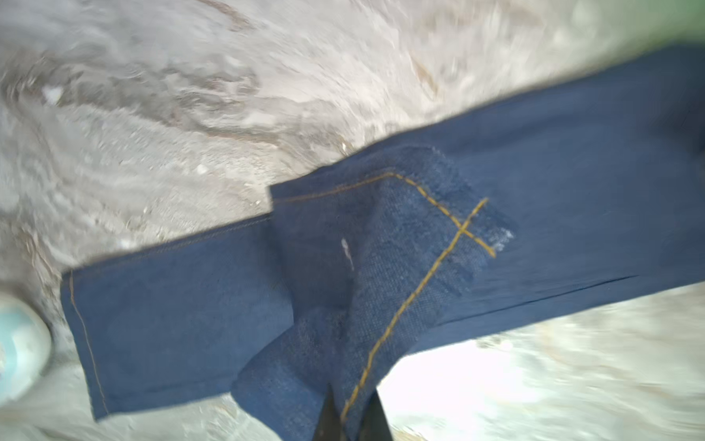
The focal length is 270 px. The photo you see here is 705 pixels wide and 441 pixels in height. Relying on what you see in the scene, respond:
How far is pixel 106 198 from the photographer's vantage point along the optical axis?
295 mm

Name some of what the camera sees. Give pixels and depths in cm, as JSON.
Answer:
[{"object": "trousers", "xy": [594, 184], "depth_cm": 29.2}]

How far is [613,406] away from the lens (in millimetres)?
300

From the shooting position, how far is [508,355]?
299 mm

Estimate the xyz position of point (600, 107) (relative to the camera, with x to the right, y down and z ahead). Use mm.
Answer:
(263, -111, 288)

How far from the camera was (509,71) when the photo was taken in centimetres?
30.1

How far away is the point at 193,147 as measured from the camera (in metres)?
0.297

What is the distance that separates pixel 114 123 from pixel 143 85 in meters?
0.052

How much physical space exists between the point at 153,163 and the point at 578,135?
1.514 feet

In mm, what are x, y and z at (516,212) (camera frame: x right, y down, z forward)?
(181, -7, 293)

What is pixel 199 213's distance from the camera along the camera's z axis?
0.296 metres

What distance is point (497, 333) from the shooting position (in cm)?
29.7

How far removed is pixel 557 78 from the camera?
30.2 cm

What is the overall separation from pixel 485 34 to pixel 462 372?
35.4 cm

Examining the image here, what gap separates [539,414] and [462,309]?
14.9 centimetres
